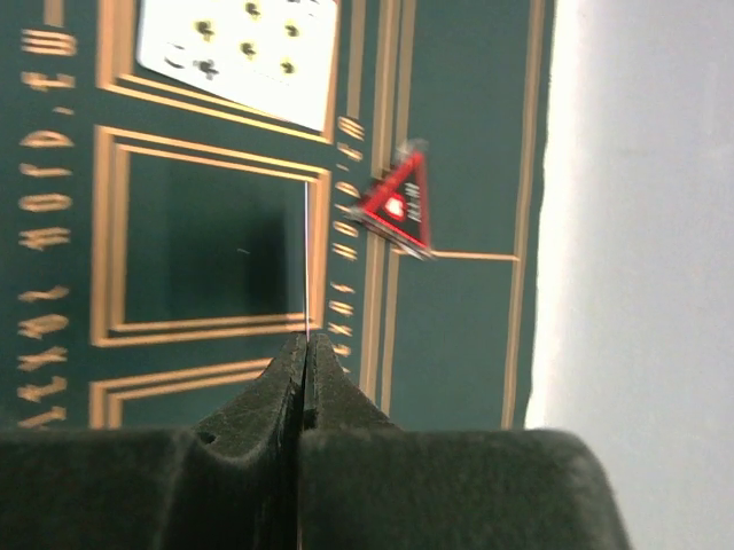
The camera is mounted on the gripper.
How far away from the viewer does point [257, 197] sit in mm?
Answer: 217 millimetres
How far away from the viewer does point [330, 265] sit in mm?
Answer: 253 millimetres
How far away from the viewer does point [450, 251] sit in mm?
Answer: 331 millimetres
How far away from the viewer does point [625, 72] sit in mm?
Answer: 409 millimetres
How far away from the viewer does point [254, 110] sit in mm?
Answer: 213 millimetres
How far away from the viewer does point [133, 379] sit in mm?
Answer: 182 millimetres
Estimate depth: point [621, 209]. Use mm.
Answer: 412 millimetres
